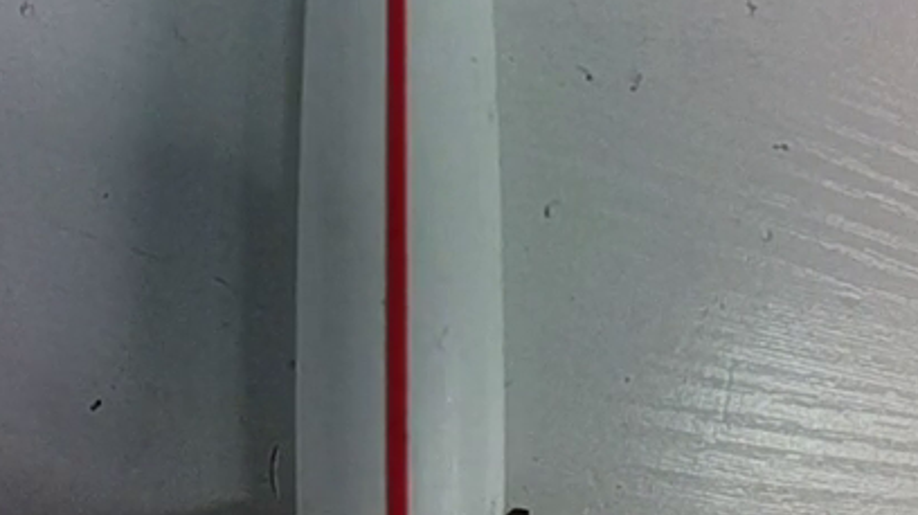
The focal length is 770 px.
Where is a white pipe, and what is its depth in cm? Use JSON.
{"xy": [347, 482], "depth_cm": 9.2}
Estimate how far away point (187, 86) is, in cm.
11.1
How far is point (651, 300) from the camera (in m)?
0.103
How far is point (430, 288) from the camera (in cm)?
9.9
